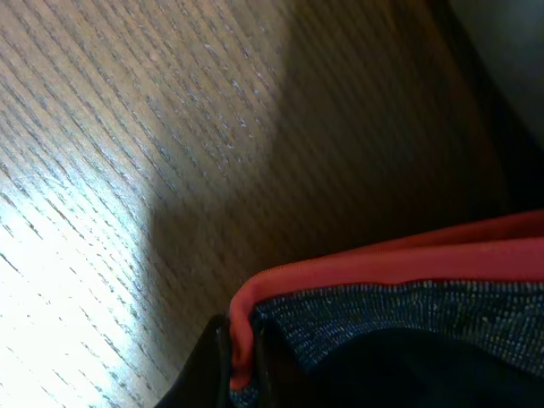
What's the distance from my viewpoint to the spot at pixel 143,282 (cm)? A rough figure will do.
About 10 cm from the camera.
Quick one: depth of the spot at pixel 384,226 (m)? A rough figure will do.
Maybe 0.12 m.
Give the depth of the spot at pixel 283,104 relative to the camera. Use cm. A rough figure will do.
The spot at pixel 283,104 sits about 10 cm away.
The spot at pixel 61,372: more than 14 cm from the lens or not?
Nope
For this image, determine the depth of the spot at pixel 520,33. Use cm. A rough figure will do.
The spot at pixel 520,33 sits about 9 cm away.
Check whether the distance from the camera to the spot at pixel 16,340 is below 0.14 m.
Yep
